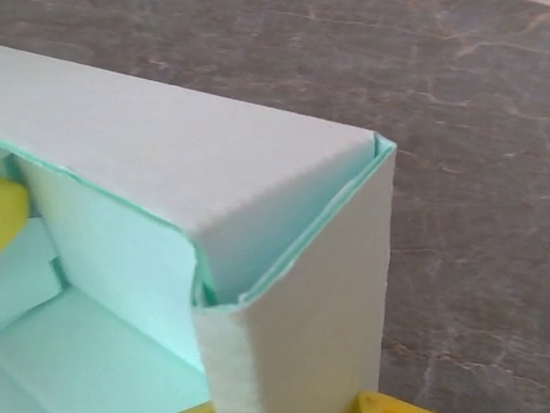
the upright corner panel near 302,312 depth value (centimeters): 6.1
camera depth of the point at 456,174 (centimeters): 31.3
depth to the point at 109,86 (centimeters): 10.1
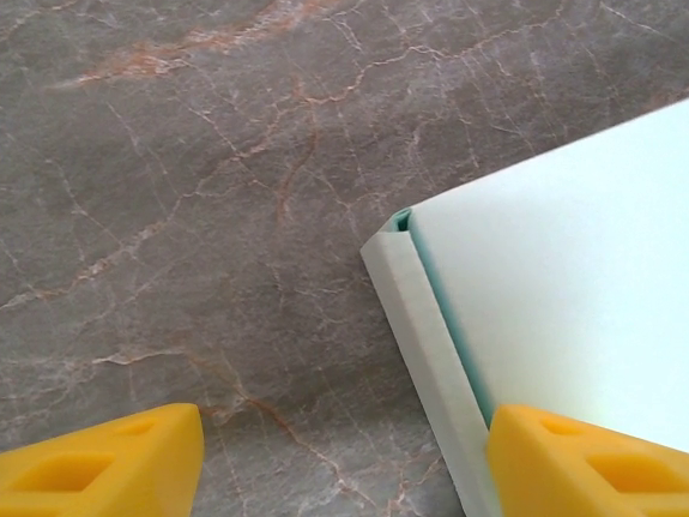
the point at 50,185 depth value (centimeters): 13.0
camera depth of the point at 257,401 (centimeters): 13.1
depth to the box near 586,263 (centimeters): 10.4
